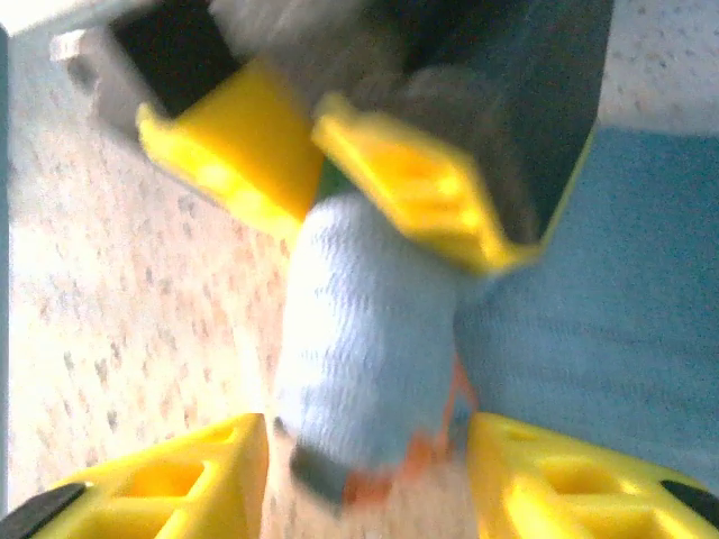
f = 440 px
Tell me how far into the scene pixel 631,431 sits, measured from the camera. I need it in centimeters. The camera is 9.9 centimeters from pixel 631,431.
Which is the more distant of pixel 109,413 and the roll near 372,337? Probably pixel 109,413.
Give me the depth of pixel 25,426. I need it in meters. 0.130 meters or so.
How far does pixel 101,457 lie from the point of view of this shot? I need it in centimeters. Pixel 101,457 sits about 12.2 centimeters away.
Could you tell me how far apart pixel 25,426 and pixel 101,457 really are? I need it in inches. Roughly 1.2 inches in a straight line.
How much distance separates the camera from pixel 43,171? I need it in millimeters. Approximately 166 millimeters.
